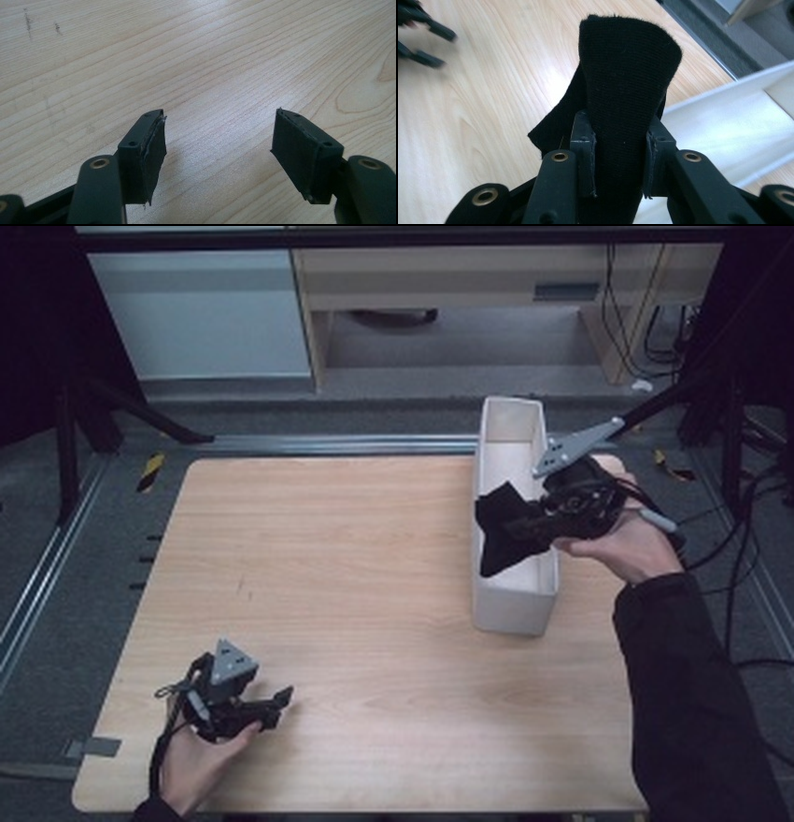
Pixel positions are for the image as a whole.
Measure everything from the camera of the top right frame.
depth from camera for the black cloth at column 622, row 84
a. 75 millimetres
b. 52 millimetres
a. 75 millimetres
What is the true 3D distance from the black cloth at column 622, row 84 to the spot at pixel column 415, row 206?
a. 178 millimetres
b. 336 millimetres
b. 336 millimetres
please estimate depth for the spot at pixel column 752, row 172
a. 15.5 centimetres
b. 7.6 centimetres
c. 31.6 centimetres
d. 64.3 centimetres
c. 31.6 centimetres
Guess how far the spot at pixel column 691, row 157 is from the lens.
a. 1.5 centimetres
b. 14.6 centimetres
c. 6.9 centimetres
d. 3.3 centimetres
c. 6.9 centimetres
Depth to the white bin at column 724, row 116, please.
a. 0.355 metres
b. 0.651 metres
a. 0.355 metres
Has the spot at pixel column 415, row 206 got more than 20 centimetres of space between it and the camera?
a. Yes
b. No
a. Yes
